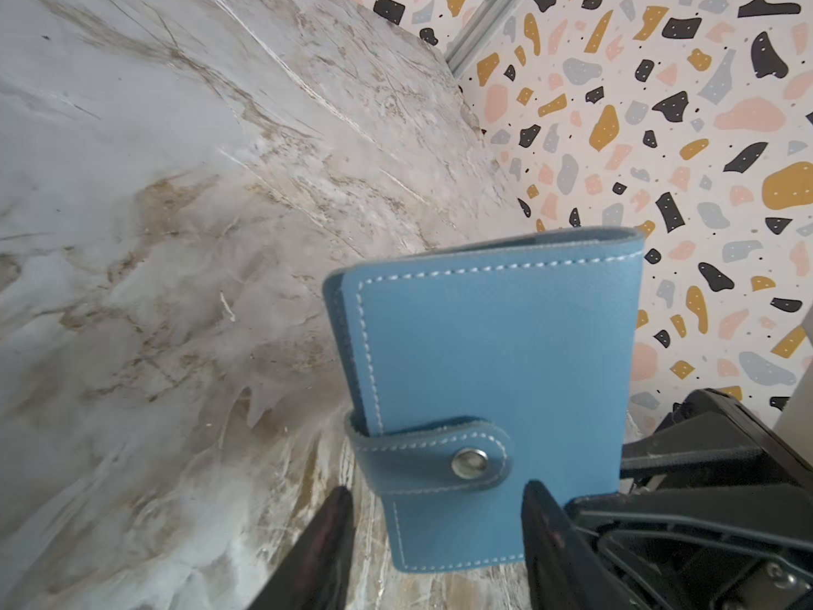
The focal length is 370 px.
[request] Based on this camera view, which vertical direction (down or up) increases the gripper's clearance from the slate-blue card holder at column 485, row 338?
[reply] down
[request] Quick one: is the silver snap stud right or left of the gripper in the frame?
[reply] right
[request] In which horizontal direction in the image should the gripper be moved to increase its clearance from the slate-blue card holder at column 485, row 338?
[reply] left
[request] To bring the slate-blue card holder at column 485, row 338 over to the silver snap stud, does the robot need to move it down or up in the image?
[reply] down
